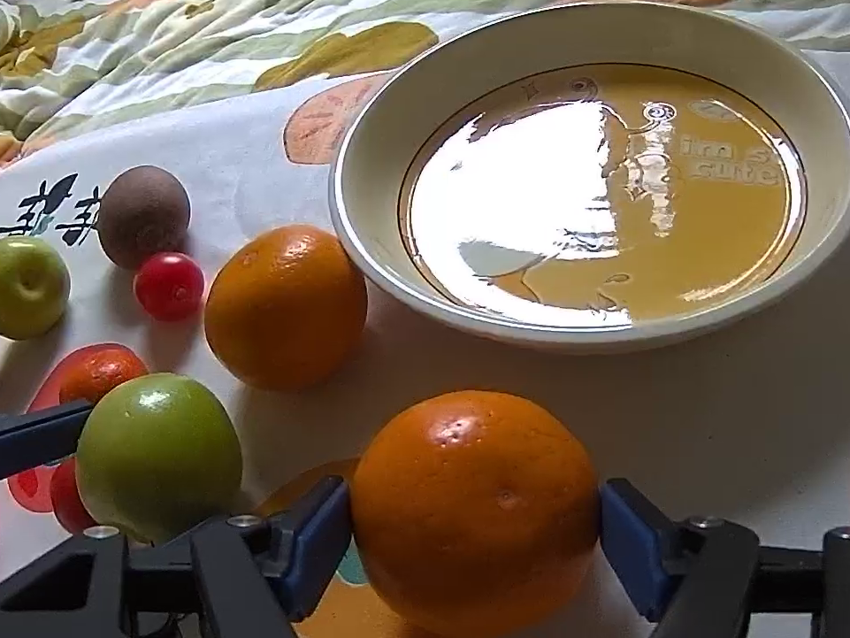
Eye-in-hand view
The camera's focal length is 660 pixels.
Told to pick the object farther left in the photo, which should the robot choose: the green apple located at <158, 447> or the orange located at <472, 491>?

The green apple

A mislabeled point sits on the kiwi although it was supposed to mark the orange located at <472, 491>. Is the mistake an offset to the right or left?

Left

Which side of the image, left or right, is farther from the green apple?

Right

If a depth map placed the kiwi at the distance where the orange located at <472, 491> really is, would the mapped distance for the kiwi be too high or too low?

Too low

